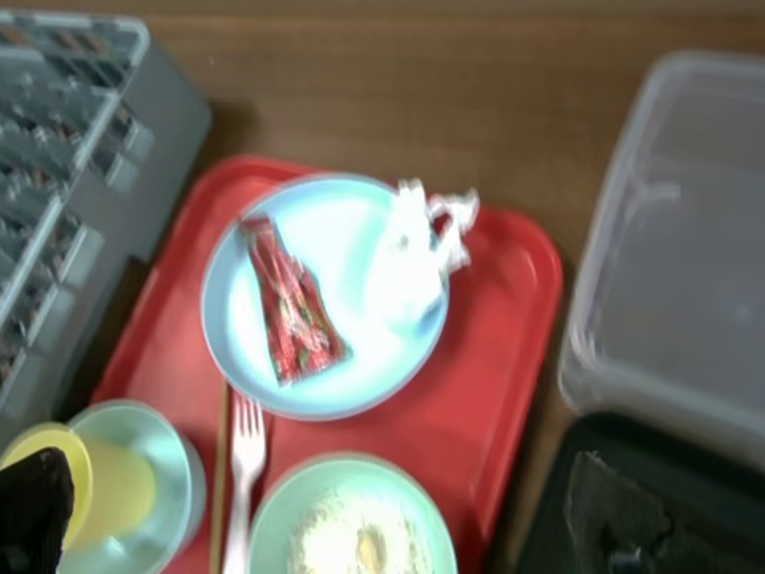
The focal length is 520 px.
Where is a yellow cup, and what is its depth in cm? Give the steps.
Location: (112, 472)
Edges: (40, 425), (127, 531)
Size in pixels = sqrt((127 - 40)**2 + (531 - 425)**2) = 137 px
Physical size ~ 9.0 cm
Distance = focal length * physical size / size in pixels = 520 * 9.0 / 137 = 34.2 cm
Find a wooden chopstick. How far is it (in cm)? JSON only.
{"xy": [225, 391], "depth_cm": 38.4}
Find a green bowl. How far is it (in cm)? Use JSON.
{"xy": [349, 471], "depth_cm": 30.9}
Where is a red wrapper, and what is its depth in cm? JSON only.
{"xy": [303, 342], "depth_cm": 37.4}
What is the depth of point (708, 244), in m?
0.334
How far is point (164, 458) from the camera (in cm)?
37.3
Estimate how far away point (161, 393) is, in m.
0.403
